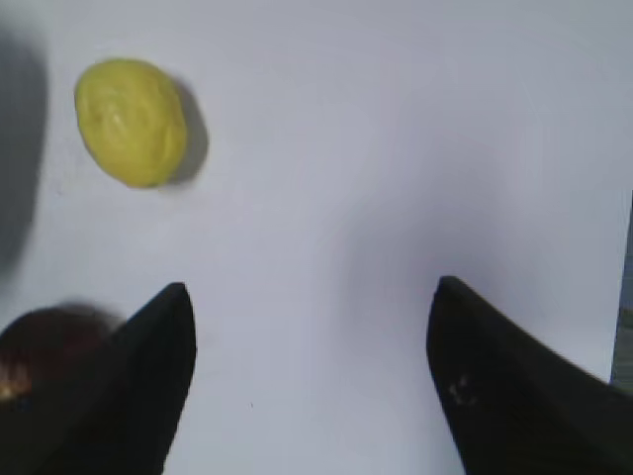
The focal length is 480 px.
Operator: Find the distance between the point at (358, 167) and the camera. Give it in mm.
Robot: I'd estimate 349 mm.
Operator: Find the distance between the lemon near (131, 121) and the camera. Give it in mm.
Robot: I'd estimate 282 mm.
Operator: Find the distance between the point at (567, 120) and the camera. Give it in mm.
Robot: I'd estimate 351 mm.
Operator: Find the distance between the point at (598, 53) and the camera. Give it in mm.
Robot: I'd estimate 347 mm.
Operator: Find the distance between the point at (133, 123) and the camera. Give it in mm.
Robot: I'd estimate 283 mm.
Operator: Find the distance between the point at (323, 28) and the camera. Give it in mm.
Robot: I'd estimate 338 mm.
